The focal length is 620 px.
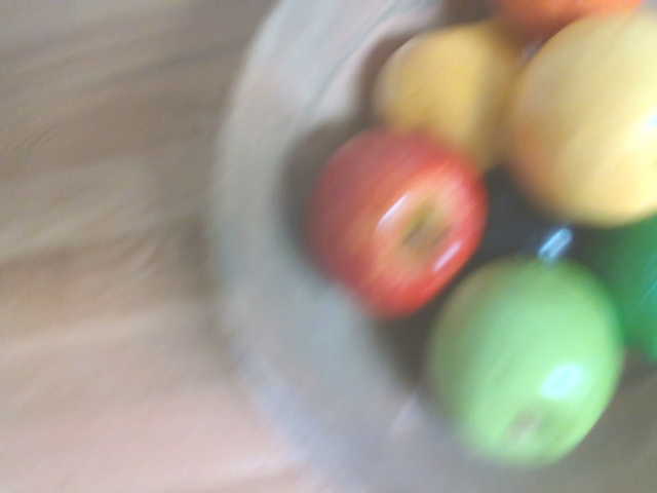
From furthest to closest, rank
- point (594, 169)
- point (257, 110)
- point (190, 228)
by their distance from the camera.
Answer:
point (190, 228) > point (257, 110) > point (594, 169)

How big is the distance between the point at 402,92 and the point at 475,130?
0.040 m

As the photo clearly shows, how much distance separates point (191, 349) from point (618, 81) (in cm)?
26.5

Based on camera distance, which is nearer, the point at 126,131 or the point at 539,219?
the point at 539,219

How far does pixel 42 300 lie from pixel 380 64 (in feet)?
0.807

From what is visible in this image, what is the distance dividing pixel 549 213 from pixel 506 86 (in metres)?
0.060

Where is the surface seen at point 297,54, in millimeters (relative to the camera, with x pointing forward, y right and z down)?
(308, -16, -92)

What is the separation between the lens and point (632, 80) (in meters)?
0.234

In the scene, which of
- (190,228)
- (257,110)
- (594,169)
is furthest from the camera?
(190,228)

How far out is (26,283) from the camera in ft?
1.266

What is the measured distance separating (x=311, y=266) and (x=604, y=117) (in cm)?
15.3

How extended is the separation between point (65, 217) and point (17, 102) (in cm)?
8.3

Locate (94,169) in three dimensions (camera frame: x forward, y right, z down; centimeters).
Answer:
(39.3, -14.7, -4.4)

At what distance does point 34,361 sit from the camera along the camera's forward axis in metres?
0.377

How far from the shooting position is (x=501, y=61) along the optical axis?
0.287 metres

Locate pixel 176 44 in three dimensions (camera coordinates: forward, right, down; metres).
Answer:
(0.395, -0.097, -0.124)

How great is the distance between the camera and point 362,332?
326mm

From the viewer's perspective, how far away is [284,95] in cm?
31.2

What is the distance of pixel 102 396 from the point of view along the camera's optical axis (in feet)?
1.216

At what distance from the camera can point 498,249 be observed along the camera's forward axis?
11.33 inches

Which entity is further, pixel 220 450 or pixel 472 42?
pixel 220 450

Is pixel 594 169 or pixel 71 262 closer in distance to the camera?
pixel 594 169

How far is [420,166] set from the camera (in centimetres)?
26.0
